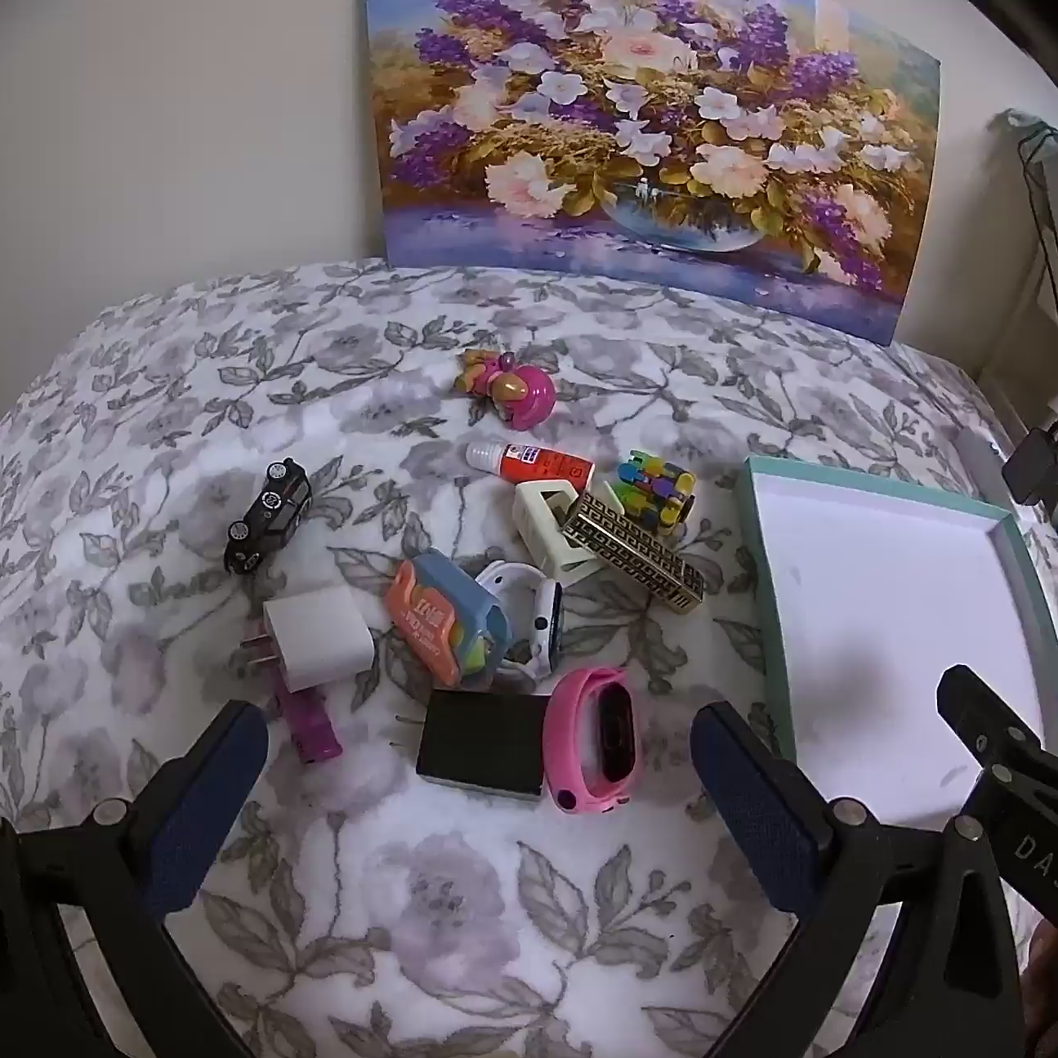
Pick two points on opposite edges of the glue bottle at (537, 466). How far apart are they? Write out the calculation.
Real size ~ 7.6 cm
Edges: (465, 456), (592, 474)
Apparent size = sqrt((592 - 465)**2 + (474 - 456)**2) = 128 px
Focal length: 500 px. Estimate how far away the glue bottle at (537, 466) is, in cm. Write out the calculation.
Distance = focal length * real size / apparent size = 500 * 7.6 / 128 = 29.7 cm
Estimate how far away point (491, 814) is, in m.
0.196
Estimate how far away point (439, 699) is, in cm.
20.0
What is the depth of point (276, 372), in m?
0.376
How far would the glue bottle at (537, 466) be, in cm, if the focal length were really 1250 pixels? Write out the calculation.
Distance = focal length * real size / apparent size = 1250 * 7.6 / 128 = 74.2 cm
